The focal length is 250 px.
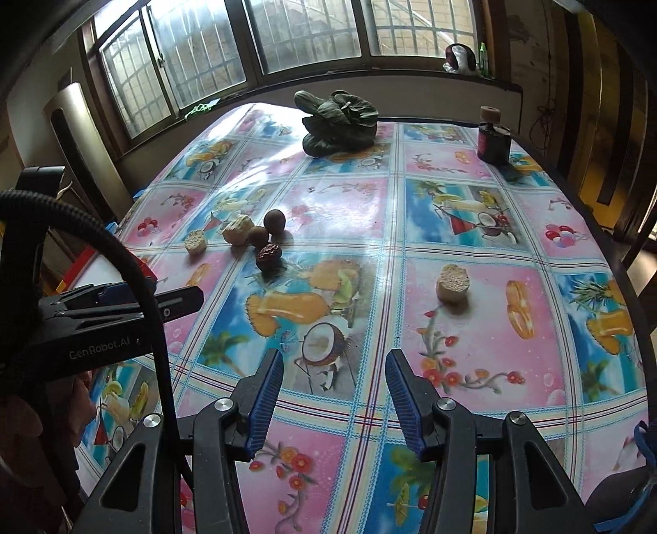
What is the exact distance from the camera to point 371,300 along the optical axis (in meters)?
0.189

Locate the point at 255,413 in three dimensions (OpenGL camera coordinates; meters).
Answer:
(-0.025, -0.040, -0.074)

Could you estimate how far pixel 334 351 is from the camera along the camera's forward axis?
0.553 ft

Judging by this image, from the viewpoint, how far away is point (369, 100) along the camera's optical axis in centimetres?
93.4

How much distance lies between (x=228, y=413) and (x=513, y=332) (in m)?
0.183

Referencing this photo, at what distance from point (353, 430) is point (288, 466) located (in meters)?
0.046

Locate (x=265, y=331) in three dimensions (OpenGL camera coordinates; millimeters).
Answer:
(-50, -30, -188)

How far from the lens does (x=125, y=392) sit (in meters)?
0.167

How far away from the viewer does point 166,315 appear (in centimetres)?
12.5

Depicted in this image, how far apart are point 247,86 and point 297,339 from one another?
155.2 centimetres

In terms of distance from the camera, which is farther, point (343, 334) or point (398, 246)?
point (398, 246)

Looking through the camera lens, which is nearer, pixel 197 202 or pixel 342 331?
pixel 342 331

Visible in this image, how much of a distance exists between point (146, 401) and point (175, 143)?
5.610 feet

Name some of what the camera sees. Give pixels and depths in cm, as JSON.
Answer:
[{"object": "small dark bottle", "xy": [494, 137], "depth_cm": 27.1}]

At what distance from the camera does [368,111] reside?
1.250 feet

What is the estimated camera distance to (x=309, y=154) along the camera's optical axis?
388mm

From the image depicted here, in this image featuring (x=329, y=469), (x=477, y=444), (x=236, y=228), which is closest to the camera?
(x=477, y=444)

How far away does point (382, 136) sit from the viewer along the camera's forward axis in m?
0.410
